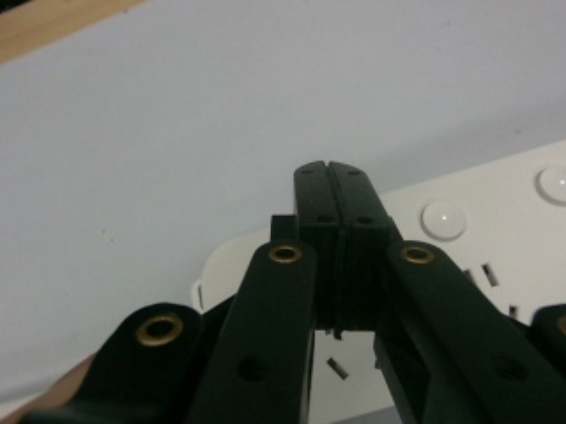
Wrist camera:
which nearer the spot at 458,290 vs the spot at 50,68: spot at 458,290
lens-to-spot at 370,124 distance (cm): 19.9
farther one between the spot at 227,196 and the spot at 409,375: spot at 227,196
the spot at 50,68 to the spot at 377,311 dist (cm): 28.8
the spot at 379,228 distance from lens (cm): 8.2
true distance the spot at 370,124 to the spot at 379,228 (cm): 13.0
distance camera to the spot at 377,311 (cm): 8.4
